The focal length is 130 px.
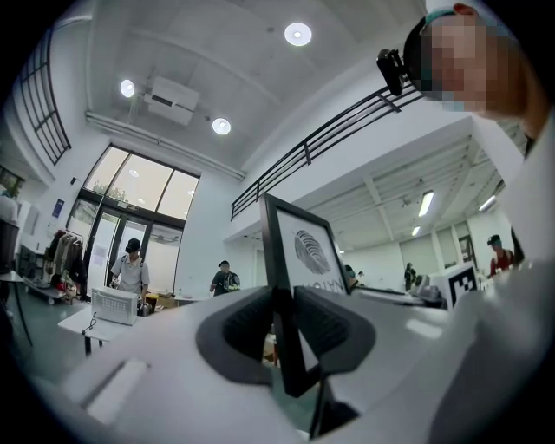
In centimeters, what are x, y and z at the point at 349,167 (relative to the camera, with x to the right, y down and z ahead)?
(76.6, -61.2, 132.0)

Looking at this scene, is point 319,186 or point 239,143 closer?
point 319,186

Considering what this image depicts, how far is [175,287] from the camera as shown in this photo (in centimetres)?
259.2

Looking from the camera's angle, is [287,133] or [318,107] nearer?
[318,107]

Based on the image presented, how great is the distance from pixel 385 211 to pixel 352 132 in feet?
6.487

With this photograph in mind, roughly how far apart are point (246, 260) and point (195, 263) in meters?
1.619

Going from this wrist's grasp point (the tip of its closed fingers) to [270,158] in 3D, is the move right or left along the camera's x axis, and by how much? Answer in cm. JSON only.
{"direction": "left", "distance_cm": 34.2}

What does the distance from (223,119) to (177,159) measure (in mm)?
1970

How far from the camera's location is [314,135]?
84.70 inches

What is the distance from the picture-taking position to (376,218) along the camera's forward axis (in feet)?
9.568

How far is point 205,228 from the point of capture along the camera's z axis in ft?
11.841

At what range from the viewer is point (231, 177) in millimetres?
4649

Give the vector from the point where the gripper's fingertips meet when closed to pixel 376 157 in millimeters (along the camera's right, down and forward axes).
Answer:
(970, -721, 988)

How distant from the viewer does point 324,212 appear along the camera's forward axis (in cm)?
278.9

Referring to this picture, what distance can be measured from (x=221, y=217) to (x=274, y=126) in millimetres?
3286

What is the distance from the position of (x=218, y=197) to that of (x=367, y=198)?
167.63 inches

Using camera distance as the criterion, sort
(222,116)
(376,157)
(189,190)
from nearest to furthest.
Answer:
(376,157), (222,116), (189,190)

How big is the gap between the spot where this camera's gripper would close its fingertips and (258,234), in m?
4.162

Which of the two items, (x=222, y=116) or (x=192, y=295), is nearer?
(x=192, y=295)

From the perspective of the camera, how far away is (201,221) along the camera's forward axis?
359.3 cm

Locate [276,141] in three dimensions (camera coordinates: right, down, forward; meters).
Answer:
(-0.171, -2.363, 3.499)

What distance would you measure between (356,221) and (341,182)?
6.767ft

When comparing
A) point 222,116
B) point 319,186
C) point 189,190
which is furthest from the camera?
point 189,190

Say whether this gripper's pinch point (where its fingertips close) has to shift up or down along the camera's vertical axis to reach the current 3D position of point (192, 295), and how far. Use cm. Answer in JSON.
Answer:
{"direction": "down", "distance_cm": 185.7}

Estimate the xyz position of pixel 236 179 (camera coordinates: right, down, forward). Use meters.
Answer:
(-1.764, -1.624, 4.774)

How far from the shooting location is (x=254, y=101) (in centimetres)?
286.3

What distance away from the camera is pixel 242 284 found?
3.832 meters
